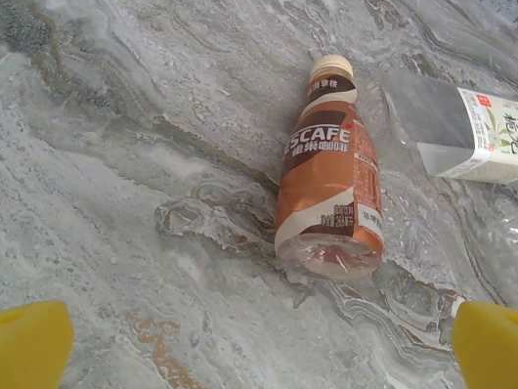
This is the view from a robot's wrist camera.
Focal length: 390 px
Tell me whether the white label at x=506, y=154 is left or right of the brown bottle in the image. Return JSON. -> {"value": "right"}
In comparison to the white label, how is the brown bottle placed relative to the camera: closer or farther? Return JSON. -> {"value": "closer"}
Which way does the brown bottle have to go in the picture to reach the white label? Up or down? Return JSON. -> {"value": "up"}
